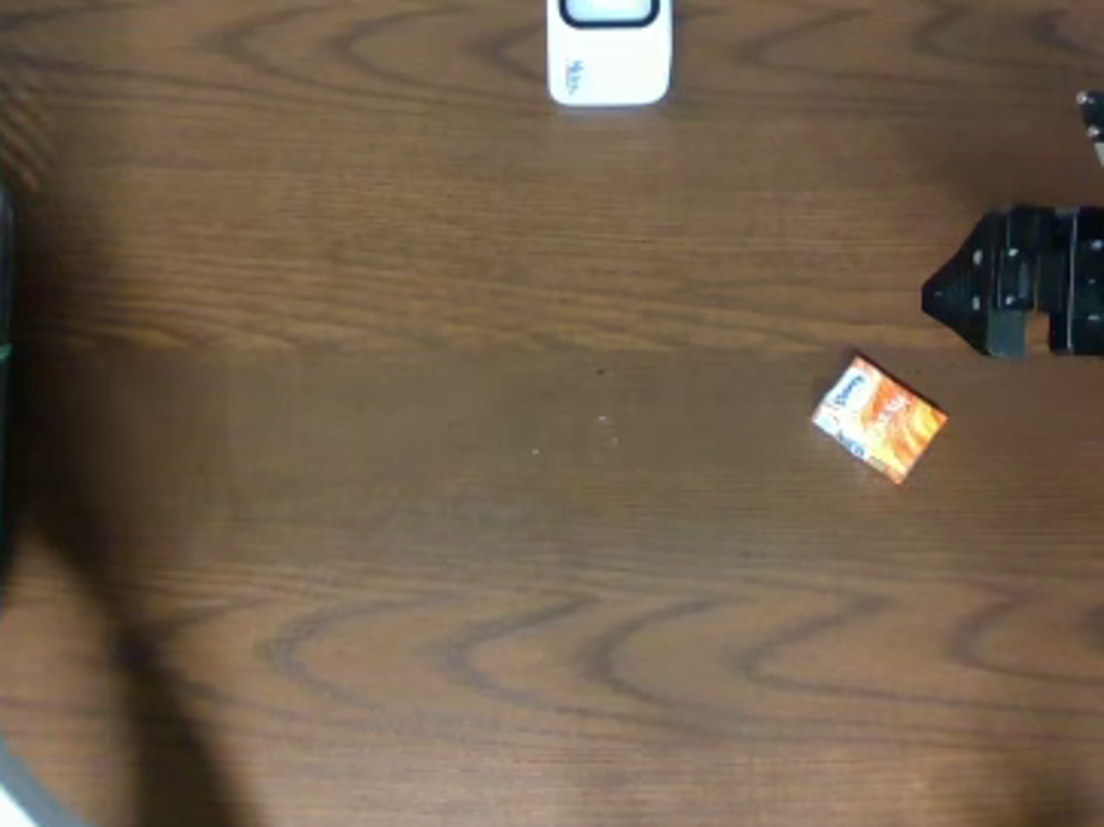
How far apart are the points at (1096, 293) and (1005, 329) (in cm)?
4.1
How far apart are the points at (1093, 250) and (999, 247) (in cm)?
3.9
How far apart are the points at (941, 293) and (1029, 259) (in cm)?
6.7
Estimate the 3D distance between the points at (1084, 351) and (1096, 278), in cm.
3.3
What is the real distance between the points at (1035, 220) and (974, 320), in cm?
5.3
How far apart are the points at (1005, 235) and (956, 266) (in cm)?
5.5
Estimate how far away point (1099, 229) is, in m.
0.609
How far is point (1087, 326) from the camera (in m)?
0.607
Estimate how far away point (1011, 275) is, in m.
0.617
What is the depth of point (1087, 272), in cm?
60.7
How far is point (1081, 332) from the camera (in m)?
0.606
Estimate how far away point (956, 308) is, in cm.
66.7
